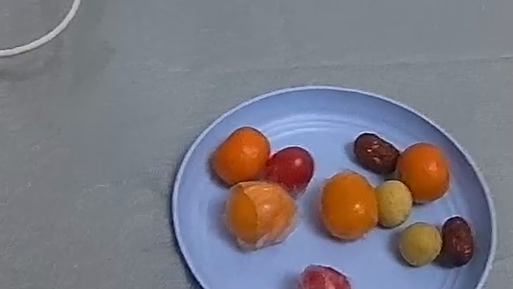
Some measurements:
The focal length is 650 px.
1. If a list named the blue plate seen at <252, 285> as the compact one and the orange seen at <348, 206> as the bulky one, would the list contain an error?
Yes.
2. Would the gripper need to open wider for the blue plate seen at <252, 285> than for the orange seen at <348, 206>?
Yes.
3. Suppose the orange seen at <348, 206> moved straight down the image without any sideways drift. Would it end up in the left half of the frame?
No.
